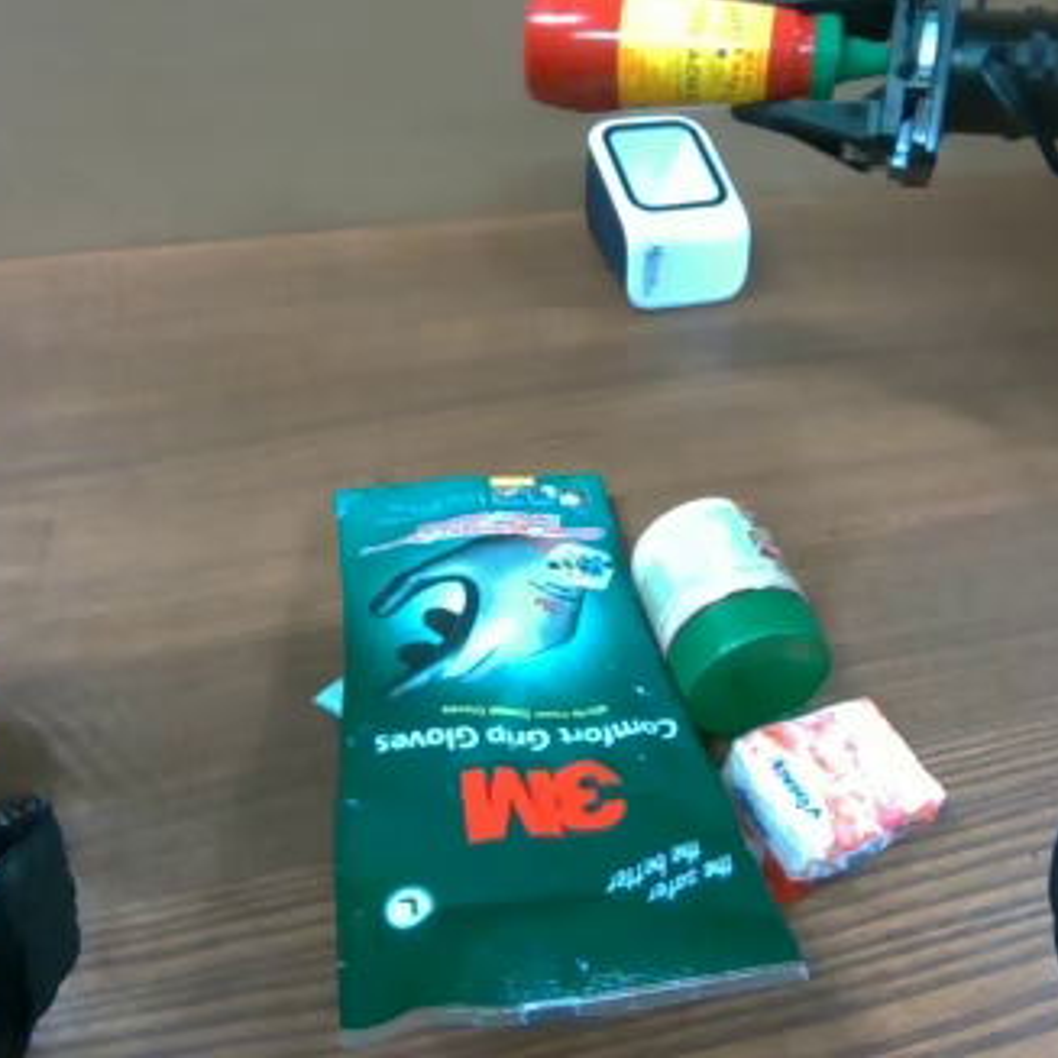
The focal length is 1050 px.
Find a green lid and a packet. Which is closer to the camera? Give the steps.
Green lid: pixel (752, 642), depth ≈ 41.7 cm
Packet: pixel (551, 884), depth ≈ 33.7 cm
Compare the depths: 33.7 < 41.7
Closer: packet
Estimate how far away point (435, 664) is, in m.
0.41
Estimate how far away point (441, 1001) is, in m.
0.30
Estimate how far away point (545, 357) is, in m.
0.66
